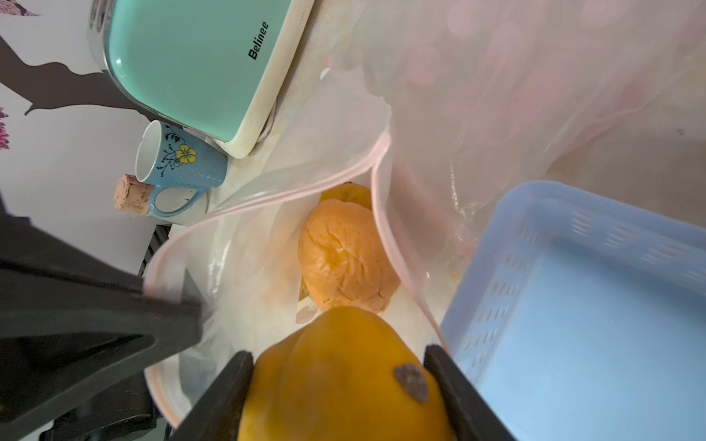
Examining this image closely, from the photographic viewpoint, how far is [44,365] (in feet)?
0.37

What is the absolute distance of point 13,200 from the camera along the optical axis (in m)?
0.42

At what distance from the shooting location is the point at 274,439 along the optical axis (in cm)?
6.9

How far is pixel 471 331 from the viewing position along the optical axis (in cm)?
15.2

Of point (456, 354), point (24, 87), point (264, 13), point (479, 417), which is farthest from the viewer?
point (24, 87)

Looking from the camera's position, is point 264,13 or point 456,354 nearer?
point 456,354

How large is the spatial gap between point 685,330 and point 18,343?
0.962 ft

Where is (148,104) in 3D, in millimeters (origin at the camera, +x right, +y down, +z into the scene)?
(-222, -118, 305)

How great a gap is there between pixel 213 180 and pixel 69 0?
0.951ft

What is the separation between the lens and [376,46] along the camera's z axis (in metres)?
0.31

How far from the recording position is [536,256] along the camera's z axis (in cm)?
19.4

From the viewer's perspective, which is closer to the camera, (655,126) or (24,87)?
(655,126)

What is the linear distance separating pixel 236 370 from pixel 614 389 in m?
0.20

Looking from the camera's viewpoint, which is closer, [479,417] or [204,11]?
[479,417]

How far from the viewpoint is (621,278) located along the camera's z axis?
0.578 ft

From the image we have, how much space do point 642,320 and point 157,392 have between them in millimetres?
244

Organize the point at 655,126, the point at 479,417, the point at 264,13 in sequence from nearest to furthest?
the point at 479,417
the point at 655,126
the point at 264,13

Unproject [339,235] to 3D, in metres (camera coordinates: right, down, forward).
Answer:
(-0.008, 0.007, 0.168)

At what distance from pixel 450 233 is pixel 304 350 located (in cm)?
18.2

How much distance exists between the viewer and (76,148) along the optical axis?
44.2cm

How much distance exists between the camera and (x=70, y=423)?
26.0 cm

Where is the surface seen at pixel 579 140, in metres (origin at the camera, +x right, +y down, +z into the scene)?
(0.146, -0.049, 0.195)

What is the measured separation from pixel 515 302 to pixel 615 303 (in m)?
0.05
